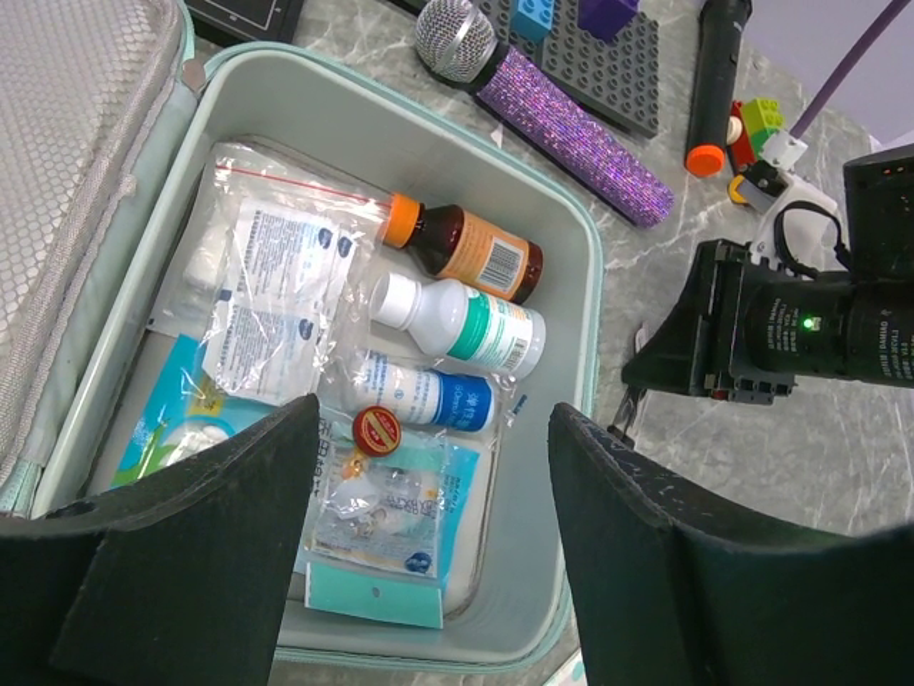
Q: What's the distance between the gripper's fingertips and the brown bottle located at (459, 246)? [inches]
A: 7.4 in
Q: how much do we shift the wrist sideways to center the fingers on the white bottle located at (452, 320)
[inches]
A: right 0.1 in
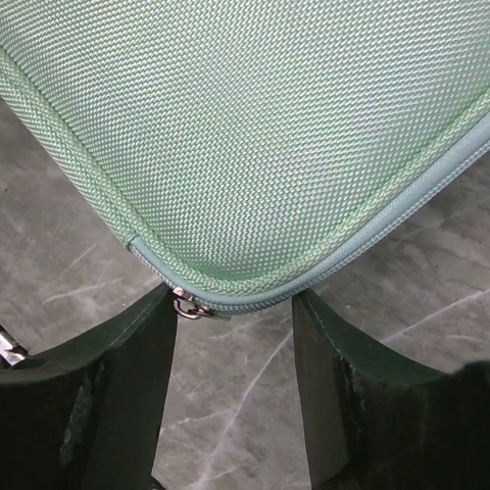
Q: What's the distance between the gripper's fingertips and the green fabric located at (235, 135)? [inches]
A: 2.3 in
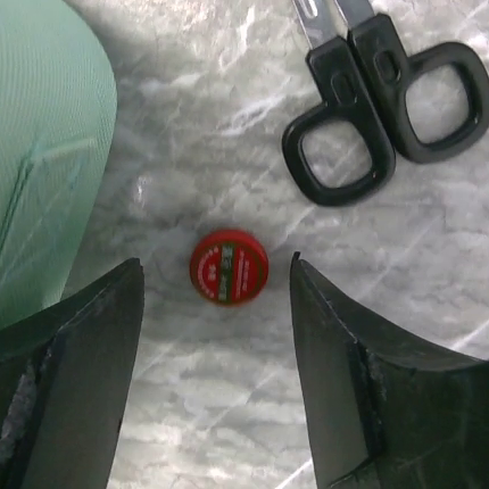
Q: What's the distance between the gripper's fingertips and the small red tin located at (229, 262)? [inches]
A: 0.3 in
